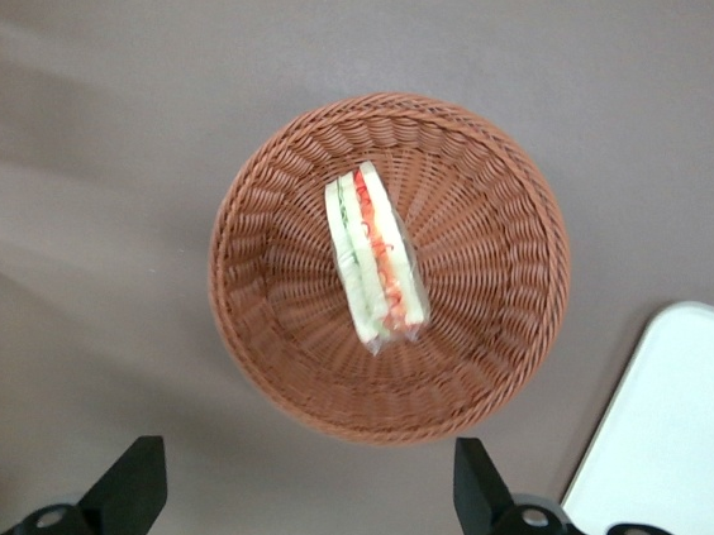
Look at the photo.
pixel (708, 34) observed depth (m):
0.403
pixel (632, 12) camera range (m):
0.403
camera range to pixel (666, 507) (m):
0.480
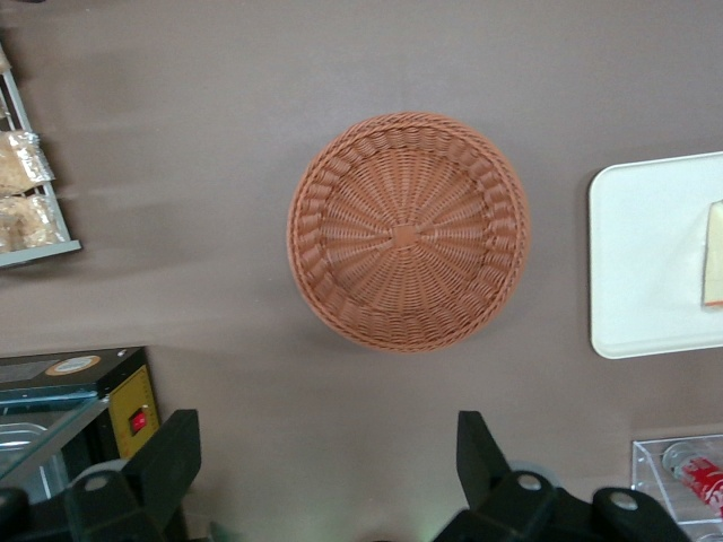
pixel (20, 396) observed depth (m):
0.539
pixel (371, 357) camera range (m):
0.624
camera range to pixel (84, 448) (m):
0.528
